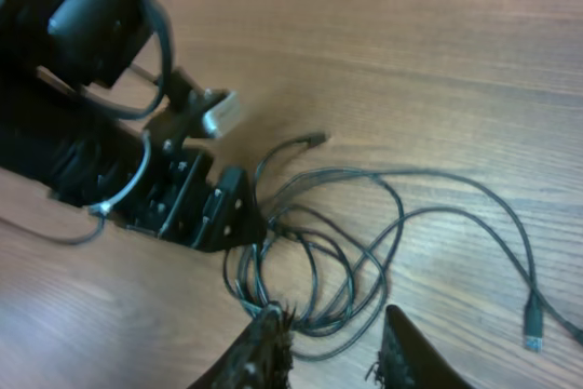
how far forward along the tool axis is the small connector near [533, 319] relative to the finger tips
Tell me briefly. About 16.2 cm.
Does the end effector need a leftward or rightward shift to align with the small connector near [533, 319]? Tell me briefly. Right for the small connector near [533, 319].
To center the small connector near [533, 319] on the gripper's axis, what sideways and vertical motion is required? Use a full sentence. It's 17.0 cm right and 15.8 cm down in the gripper's frame.
